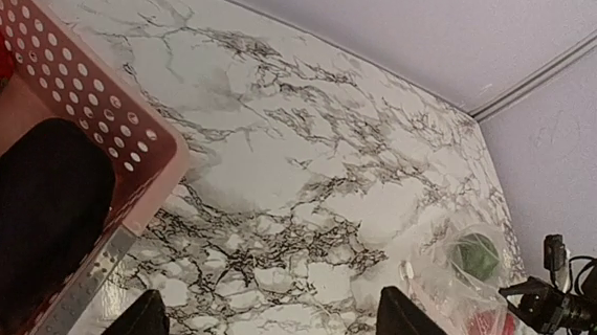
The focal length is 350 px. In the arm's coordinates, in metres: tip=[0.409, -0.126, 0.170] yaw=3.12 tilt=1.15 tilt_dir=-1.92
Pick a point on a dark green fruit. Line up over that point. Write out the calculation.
Dark green fruit: pixel (44, 205)
Where the gripper would land: (133, 317)
Offset right in the image: about -0.071 m
Offset up in the image: about 0.043 m
Image right, in the arm's axes = (cos(yaw), sin(yaw)) = (cos(3.12), sin(3.12)) = (-1.000, 0.022)
Image up, in the arm's axes = (-sin(yaw), cos(yaw)) = (-0.022, -1.000)
Move = offset right * image right + offset up * image up = -0.071 * (-1.000, 0.022) + 0.043 * (-0.022, -1.000) = (0.070, -0.045) m
Target = tip + move = (0.409, -0.126) + (0.070, -0.045) = (0.479, -0.171) m
Distance to move = sqrt(0.070^2 + (-0.045)^2) = 0.083 m
Lined up to begin with (within 0.02 m)? 0.083 >= 0.02, so no
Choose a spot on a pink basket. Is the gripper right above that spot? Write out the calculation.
Pink basket: pixel (60, 80)
Where the gripper would land: (133, 317)
Offset right in the image: about -0.089 m
Offset up in the image: about 0.135 m
Image right, in the arm's axes = (cos(yaw), sin(yaw)) = (cos(3.12), sin(3.12)) = (-1.000, 0.022)
Image up, in the arm's axes = (-sin(yaw), cos(yaw)) = (-0.022, -1.000)
Move = offset right * image right + offset up * image up = -0.089 * (-1.000, 0.022) + 0.135 * (-0.022, -1.000) = (0.086, -0.137) m
Target = tip + move = (0.409, -0.126) + (0.086, -0.137) = (0.495, -0.263) m
Distance to move = sqrt(0.086^2 + (-0.137)^2) = 0.162 m
Lined up (within 0.02 m)? 0.162 >= 0.02, so no
